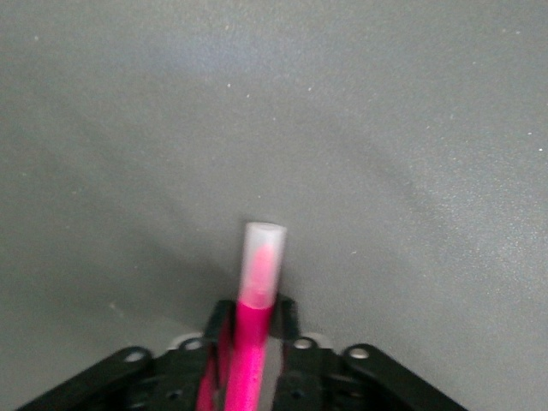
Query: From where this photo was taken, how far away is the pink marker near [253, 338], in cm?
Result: 14.5cm
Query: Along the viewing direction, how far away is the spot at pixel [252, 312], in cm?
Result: 14.3cm
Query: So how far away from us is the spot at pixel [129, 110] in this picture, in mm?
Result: 141mm
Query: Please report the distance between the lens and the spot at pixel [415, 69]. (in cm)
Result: 13.6cm
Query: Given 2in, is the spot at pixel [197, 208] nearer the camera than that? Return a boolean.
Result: false
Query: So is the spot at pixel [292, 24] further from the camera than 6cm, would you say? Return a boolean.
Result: true
